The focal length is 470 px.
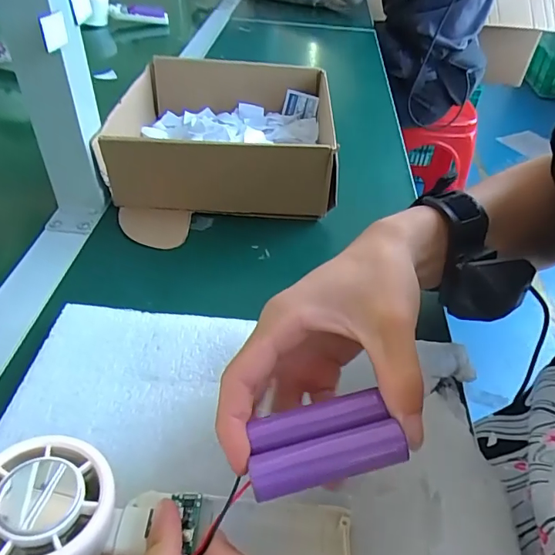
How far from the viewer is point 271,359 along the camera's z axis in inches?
8.24

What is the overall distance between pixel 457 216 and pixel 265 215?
0.197m

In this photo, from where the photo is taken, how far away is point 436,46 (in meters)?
1.155

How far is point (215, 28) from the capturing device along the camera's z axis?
3.139 ft

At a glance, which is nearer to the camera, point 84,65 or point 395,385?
point 395,385

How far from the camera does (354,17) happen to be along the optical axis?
1.018 metres

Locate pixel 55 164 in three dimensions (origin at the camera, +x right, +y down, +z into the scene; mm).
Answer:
(-191, -97, 401)

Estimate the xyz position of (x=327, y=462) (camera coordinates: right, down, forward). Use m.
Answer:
(0.021, 0.077, 0.193)

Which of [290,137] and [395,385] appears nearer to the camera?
[395,385]

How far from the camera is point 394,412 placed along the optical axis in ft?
0.654

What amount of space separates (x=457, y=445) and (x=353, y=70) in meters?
0.835

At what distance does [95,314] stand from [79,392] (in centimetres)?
6.4

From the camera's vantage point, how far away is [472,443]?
0.265 metres

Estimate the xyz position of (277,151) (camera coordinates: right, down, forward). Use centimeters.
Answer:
(0.0, -10.5, 38.9)

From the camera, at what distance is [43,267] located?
0.381 m

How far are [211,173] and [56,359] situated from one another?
0.199 m

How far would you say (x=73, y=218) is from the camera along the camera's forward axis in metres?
0.418

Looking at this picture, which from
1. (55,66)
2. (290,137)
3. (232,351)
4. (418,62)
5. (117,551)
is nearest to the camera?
(117,551)

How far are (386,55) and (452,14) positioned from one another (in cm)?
17.4

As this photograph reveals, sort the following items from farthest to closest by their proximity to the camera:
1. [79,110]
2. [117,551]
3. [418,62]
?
1. [418,62]
2. [79,110]
3. [117,551]

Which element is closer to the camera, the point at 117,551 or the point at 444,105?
the point at 117,551

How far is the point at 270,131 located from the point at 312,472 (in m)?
0.405

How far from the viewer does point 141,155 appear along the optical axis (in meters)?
0.395
